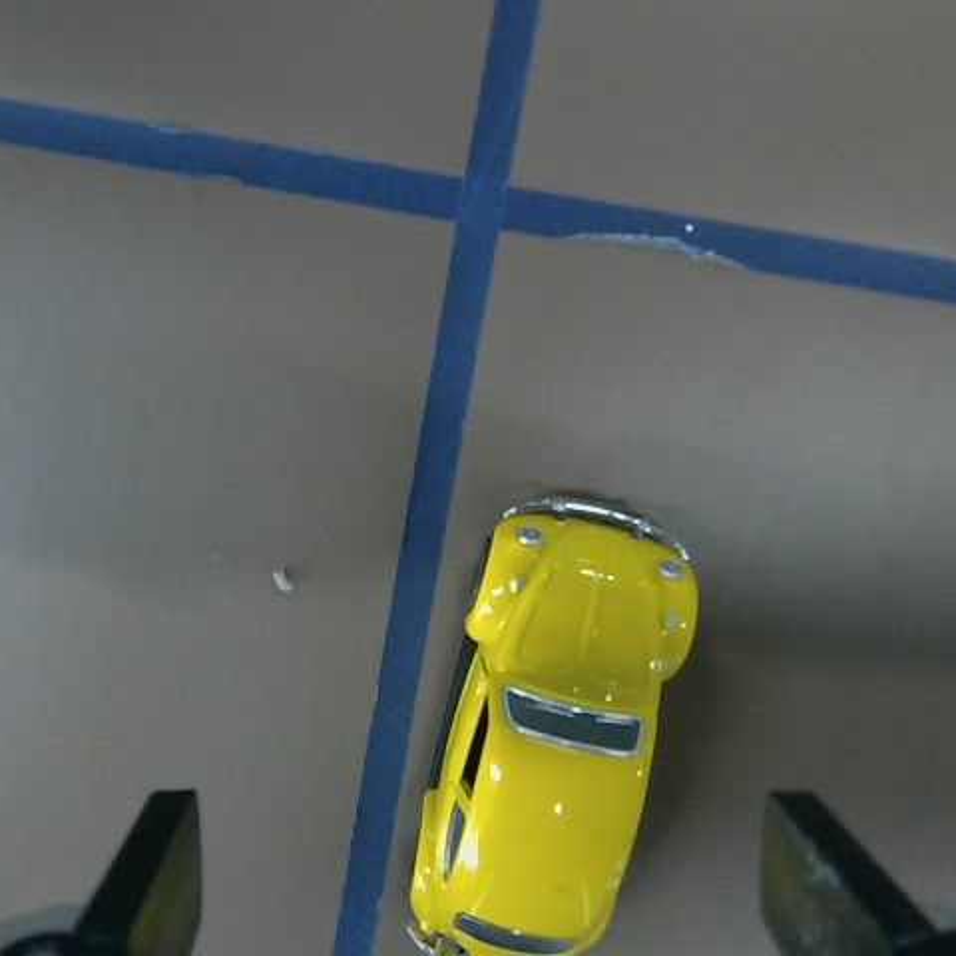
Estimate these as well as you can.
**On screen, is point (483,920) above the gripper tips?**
No.

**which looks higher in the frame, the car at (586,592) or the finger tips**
In the frame, the car at (586,592) appears higher than the finger tips.

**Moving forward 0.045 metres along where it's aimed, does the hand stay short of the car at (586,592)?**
no

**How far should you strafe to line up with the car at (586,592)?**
Just about 2.3 centimetres right.

